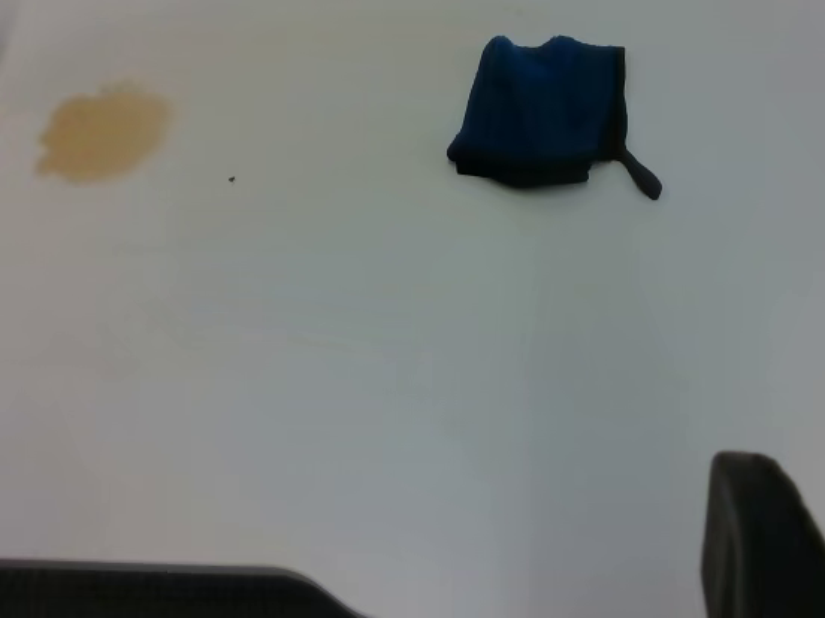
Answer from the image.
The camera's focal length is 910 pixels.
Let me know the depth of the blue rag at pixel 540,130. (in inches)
23.2
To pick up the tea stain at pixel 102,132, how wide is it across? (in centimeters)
8.8
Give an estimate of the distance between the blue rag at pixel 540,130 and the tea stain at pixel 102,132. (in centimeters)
29.1
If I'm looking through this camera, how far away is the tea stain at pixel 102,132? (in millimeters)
609
